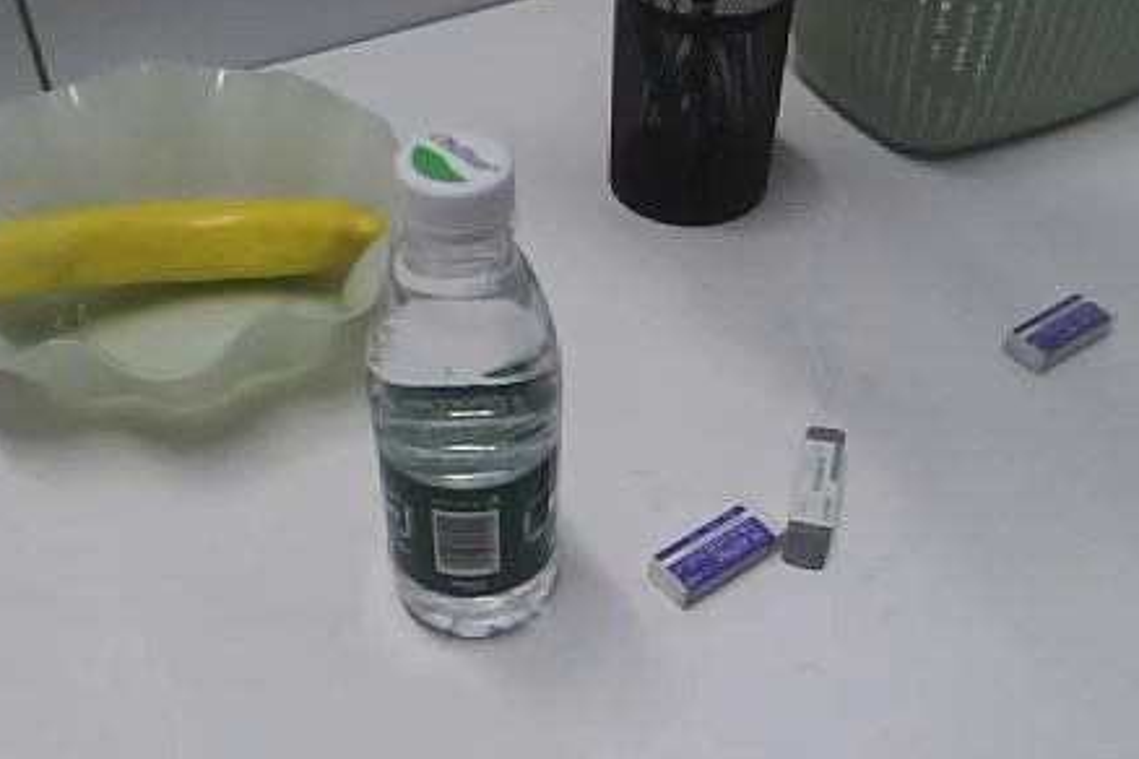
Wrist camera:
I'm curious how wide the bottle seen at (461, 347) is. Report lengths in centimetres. 5.5 centimetres.
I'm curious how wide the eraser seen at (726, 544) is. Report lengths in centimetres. 2.3 centimetres.
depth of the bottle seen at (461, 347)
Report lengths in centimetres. 35.3 centimetres.
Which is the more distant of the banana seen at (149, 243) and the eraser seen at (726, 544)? The banana.
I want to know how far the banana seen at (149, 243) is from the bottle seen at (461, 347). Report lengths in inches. 9.5 inches.
